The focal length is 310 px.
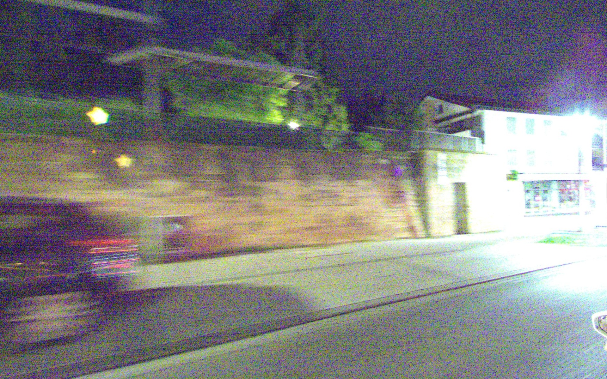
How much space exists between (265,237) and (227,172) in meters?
1.98

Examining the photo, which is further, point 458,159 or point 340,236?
point 458,159

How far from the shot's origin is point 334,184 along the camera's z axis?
33.0 feet

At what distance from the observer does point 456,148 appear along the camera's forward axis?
43.7 ft

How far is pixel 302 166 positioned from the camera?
372 inches

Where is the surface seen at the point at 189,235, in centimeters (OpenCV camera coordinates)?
(-283, 102, 757)

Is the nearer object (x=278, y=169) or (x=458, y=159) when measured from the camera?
(x=278, y=169)

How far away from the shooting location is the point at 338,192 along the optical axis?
10.1m

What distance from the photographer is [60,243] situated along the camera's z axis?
3.23 meters

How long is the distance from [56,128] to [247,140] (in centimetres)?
493

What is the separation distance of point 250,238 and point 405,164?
22.2 feet

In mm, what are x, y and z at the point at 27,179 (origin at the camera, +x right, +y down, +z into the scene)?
(-5443, -232, 6074)

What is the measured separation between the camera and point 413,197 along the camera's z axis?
12.0m

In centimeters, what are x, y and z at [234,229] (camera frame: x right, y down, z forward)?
(-187, 94, 809)

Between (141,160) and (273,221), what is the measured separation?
11.9 feet

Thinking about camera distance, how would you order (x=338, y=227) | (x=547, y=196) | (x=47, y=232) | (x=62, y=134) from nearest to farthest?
(x=47, y=232) < (x=62, y=134) < (x=338, y=227) < (x=547, y=196)

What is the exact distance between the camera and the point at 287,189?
9.07 metres

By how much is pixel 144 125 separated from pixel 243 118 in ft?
11.2

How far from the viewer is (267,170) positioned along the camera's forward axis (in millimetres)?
8831

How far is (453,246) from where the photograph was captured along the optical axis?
9.33 m

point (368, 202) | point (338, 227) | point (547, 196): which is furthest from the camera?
point (547, 196)

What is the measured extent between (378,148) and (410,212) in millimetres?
2726

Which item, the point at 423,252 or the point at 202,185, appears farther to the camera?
the point at 423,252
